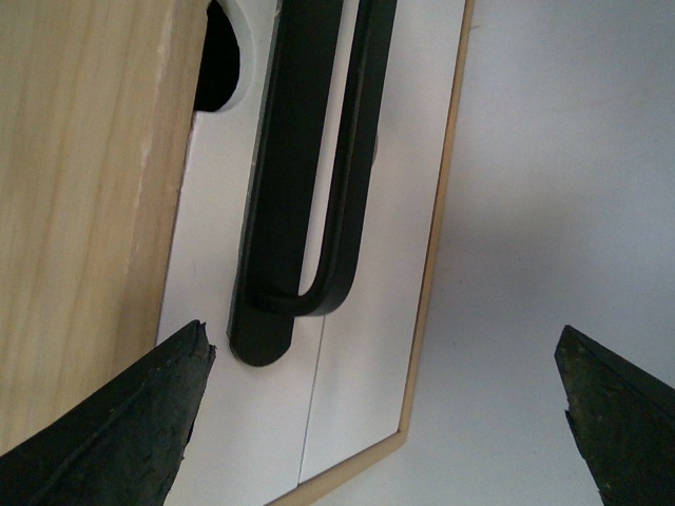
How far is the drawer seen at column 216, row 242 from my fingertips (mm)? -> 63
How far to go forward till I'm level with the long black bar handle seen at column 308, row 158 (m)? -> 0.071
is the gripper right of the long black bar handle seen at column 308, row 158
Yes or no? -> yes
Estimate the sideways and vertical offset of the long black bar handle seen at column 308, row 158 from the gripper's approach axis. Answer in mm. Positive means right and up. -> -21, 22
